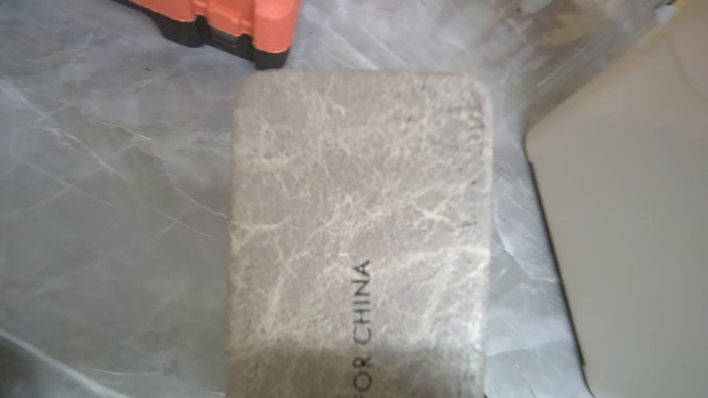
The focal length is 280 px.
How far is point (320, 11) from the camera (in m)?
0.255
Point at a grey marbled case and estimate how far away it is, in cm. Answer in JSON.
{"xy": [357, 250], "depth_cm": 6.6}
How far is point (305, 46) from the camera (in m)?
0.242
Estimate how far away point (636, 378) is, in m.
0.219
